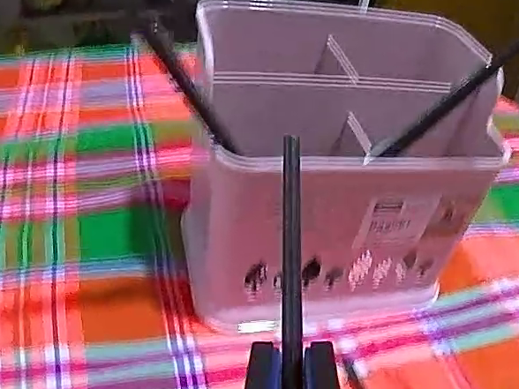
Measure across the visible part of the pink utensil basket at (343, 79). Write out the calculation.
True size ≈ 17.1 cm
Edge pixels: (337, 318), (358, 9)
Size in pixels = √((358 - 337)² + (318 - 9)²) = 310 px
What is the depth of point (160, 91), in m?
0.463
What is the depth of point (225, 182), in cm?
22.0
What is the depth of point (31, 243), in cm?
29.1
